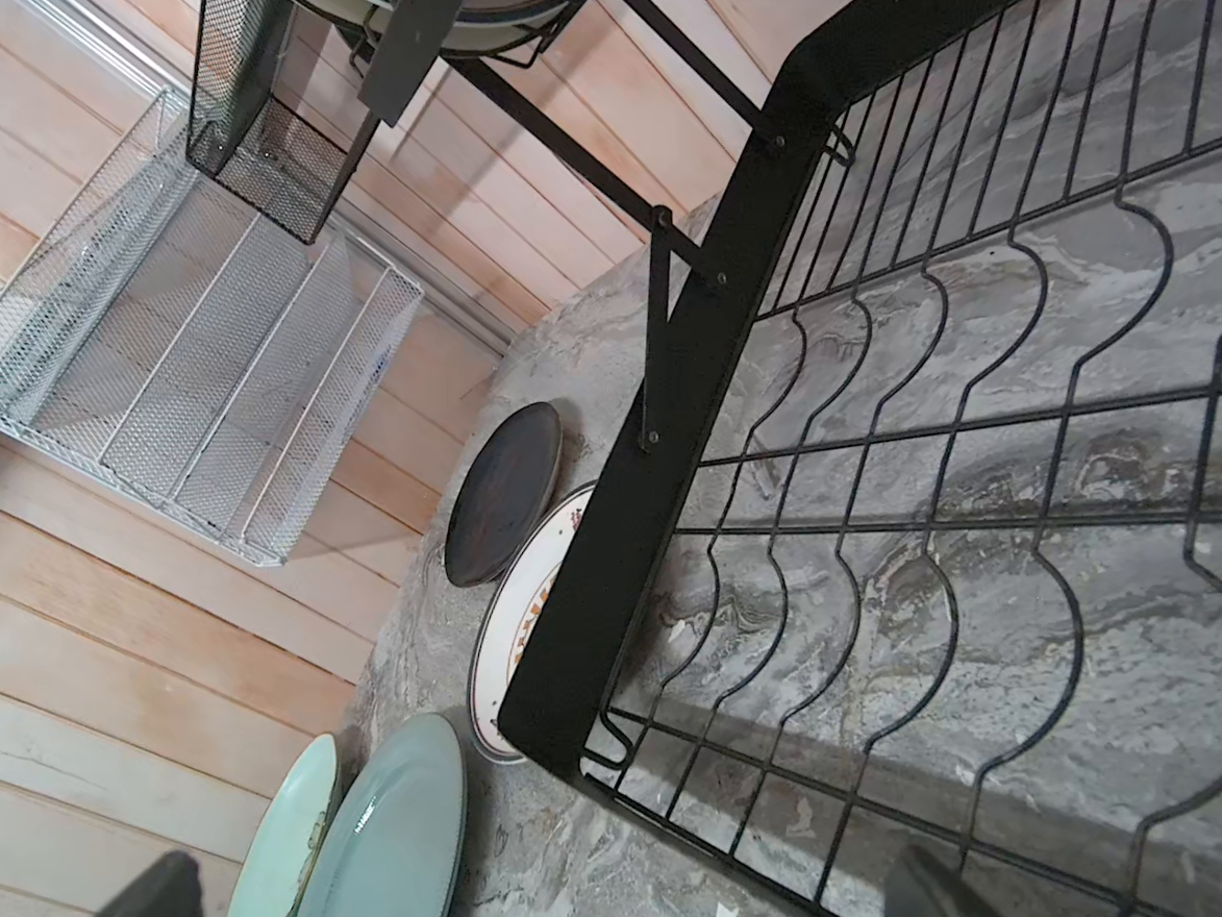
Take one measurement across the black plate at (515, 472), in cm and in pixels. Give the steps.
True size: about 17.3 cm
Edge pixels: (465, 586), (544, 402)
Apparent size = sqrt((544 - 465)^2 + (586 - 402)^2) = 200 px
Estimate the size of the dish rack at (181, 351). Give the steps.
True size: about 28.4 cm
Edge pixels: (103, 483), (279, 228)
Apparent size = sqrt((279 - 103)^2 + (483 - 228)^2) = 310 px
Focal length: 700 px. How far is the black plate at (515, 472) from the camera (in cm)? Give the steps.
Distance from the camera = focal length * true size / apparent size = 700 * 17.3 / 200 = 60.5 cm
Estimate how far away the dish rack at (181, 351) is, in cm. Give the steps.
Distance from the camera = focal length * true size / apparent size = 700 * 28.4 / 310 = 64.1 cm
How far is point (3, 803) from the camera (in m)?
0.653
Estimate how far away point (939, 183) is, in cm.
35.4
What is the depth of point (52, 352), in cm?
64.8
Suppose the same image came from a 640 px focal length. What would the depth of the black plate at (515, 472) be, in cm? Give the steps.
Distance from the camera = focal length * true size / apparent size = 640 * 17.3 / 200 = 55.4 cm
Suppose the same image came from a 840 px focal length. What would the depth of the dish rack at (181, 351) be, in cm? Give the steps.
Distance from the camera = focal length * true size / apparent size = 840 * 28.4 / 310 = 77.0 cm
